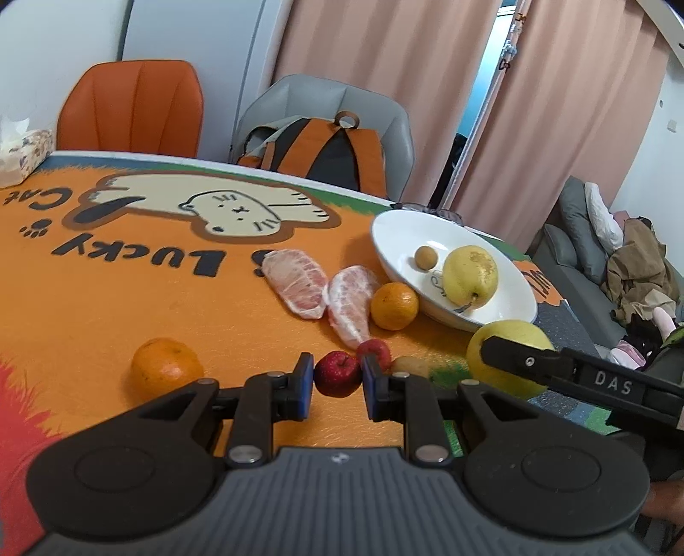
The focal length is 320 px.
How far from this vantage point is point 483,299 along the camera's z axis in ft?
0.91

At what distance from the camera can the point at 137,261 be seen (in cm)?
24.1

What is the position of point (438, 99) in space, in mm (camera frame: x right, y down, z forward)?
(489, -917, 1324)

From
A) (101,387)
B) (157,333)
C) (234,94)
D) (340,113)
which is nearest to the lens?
(101,387)

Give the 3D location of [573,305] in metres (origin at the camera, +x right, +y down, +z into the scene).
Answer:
(1.323, 0.108, 1.437)

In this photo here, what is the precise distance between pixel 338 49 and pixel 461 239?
1.27m

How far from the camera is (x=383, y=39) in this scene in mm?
1125

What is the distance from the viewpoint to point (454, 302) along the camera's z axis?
11.56 inches

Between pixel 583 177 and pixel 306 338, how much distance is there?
2328 mm

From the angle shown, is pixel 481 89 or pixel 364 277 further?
pixel 481 89

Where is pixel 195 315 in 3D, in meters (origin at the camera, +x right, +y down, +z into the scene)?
(-0.107, 0.022, 0.219)

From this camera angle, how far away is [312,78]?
770mm

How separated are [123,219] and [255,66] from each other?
829 millimetres

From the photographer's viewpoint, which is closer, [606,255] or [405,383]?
[405,383]

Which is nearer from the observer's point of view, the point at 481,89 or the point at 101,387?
the point at 101,387

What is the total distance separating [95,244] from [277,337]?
0.21 metres

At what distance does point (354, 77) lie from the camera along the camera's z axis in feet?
4.09

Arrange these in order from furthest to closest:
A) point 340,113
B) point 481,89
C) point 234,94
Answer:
point 481,89
point 234,94
point 340,113

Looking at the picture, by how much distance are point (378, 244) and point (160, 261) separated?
20.5cm

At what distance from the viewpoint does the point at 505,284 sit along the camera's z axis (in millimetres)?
353

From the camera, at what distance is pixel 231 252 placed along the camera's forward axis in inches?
11.45

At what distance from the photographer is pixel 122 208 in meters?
0.29

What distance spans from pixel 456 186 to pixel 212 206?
1534 mm
